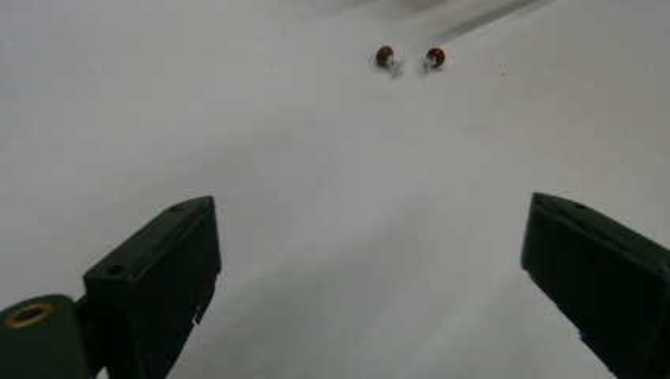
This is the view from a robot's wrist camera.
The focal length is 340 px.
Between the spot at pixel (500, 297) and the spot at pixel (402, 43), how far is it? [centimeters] 16.8 centimeters
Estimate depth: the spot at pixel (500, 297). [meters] 0.135 meters
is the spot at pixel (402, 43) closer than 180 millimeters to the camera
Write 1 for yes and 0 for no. 0
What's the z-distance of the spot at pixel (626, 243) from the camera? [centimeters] 6.6 centimeters
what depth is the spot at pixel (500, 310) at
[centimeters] 13.3 centimeters
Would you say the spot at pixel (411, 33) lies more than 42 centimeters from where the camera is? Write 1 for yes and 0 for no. 0
